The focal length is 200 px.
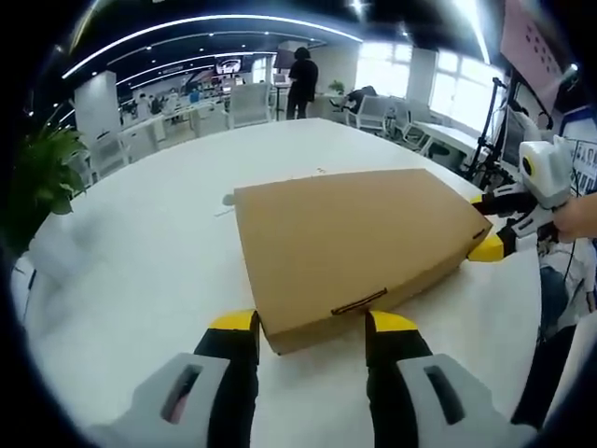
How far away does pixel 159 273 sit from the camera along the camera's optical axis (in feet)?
0.690

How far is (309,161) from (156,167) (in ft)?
1.654

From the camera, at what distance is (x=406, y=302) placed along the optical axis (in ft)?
0.675

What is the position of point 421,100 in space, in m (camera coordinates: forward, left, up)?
(3.274, -2.560, 2.911)

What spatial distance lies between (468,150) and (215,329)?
83.59 inches

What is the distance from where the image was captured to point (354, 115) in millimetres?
2535

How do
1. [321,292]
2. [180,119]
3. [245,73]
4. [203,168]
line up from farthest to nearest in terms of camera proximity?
[180,119], [245,73], [203,168], [321,292]

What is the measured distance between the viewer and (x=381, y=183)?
218 mm

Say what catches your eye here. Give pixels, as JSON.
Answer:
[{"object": "white counter", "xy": [140, 280]}]

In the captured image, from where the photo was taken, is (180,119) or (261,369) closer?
(261,369)

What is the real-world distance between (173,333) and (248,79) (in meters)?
3.481

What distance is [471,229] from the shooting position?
0.572ft

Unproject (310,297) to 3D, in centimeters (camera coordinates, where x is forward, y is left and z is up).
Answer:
(11.2, 0.0, -4.1)

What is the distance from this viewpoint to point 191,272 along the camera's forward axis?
0.221 m

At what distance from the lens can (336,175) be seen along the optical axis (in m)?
0.219

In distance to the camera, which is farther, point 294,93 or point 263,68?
point 263,68

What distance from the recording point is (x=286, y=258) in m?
0.132

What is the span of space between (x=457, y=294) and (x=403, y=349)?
0.225 metres
